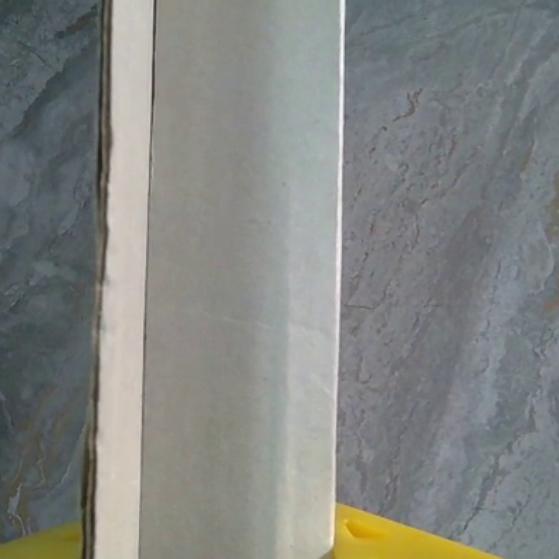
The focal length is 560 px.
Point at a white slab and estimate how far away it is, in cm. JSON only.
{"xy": [244, 205], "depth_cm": 7.0}
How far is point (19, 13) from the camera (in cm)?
20.8
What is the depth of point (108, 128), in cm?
6.2
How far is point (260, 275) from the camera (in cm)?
7.0
